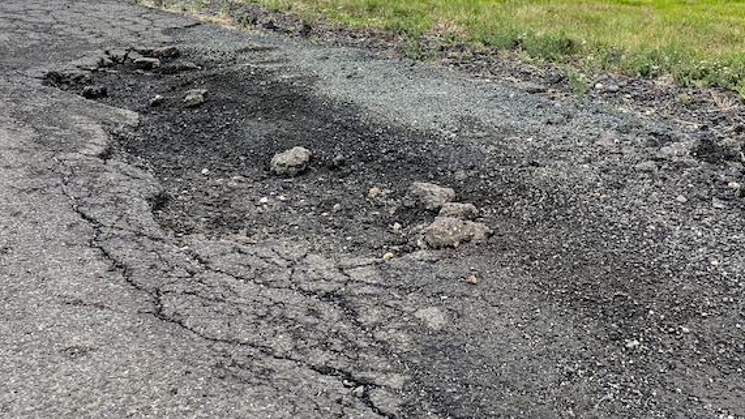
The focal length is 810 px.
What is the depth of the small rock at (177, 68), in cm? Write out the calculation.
Edge pixels: (160, 72), (198, 66)
Actual size ≈ 32.1 cm
Size in the image = √((198 − 160)² + (72 − 66)²) = 38 px
Distance = focal length × actual size / size in the image = 810 × 32.1 / 38 = 684.2 cm
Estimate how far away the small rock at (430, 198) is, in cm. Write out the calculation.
Edge pixels: (408, 188), (454, 200)
Actual size ≈ 22.9 cm
Size in the image = √((454 − 408)² + (200 − 188)²) = 48 px
Distance = focal length × actual size / size in the image = 810 × 22.9 / 48 = 386.4 cm
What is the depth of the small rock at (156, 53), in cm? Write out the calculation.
Edge pixels: (140, 54), (180, 51)
Actual size ≈ 35.0 cm
Size in the image = √((180 − 140)² + (54 − 51)²) = 40 px
Distance = focal length × actual size / size in the image = 810 × 35.0 / 40 = 708.8 cm
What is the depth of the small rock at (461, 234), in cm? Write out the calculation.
Edge pixels: (423, 235), (491, 230)
Actual size ≈ 29.5 cm
Size in the image = √((491 − 423)² + (235 − 230)²) = 68 px
Distance = focal length × actual size / size in the image = 810 × 29.5 / 68 = 351.4 cm
